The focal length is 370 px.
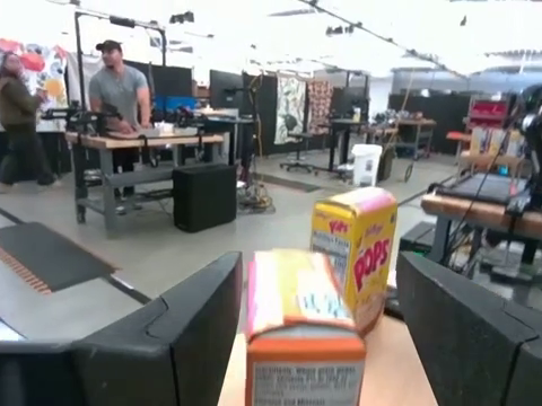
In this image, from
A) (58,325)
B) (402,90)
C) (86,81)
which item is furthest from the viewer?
(402,90)

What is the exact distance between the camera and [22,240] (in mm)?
3075

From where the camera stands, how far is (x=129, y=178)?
3.29 m

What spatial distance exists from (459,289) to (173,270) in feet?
9.05

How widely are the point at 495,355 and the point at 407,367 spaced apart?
252mm

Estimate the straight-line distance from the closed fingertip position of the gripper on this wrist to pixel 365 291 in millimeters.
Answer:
206

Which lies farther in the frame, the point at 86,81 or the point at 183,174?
the point at 86,81

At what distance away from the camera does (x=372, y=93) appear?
601.8cm

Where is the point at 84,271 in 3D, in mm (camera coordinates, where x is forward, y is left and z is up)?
(2618, 1305, -479)

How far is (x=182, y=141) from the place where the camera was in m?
3.38

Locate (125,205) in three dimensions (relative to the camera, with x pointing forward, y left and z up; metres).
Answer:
(3.521, 1.363, -0.027)

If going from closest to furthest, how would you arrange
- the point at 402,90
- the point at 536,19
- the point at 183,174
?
the point at 183,174 < the point at 536,19 < the point at 402,90

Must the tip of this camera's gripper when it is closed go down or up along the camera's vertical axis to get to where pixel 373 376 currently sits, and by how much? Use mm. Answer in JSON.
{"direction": "down", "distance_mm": 111}

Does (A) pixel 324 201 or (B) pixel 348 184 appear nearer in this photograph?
(A) pixel 324 201

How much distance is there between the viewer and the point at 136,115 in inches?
134.87

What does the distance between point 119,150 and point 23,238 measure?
106.0cm

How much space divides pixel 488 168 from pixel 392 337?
1739 mm

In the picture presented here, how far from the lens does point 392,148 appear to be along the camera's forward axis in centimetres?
566.2

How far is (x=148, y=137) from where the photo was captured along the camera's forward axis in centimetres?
316.5

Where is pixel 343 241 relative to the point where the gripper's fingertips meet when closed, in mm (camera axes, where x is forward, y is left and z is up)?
(162, -38, -9)

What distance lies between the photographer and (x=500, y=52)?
5.09 m

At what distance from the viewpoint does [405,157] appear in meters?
6.48

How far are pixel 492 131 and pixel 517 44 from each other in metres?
4.38

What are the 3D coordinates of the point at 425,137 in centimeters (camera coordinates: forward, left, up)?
(627.2, -270.6, 115.9)

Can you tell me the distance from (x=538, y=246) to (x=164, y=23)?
204.47 inches

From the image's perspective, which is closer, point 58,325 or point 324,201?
point 324,201

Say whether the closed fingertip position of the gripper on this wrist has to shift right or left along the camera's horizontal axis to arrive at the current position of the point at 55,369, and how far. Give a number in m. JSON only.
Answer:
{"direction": "left", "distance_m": 0.038}
